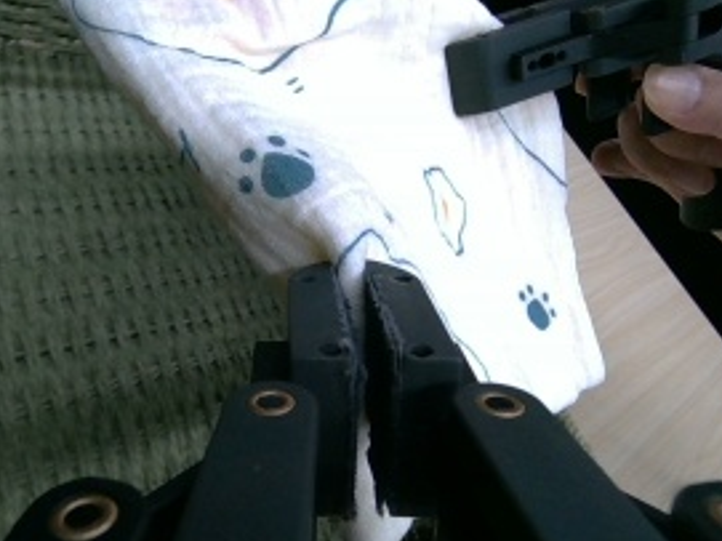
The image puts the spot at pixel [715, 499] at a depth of 2.3 in.
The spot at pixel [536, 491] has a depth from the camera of 2.2 in.
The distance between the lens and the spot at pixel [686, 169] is 9.8 in.
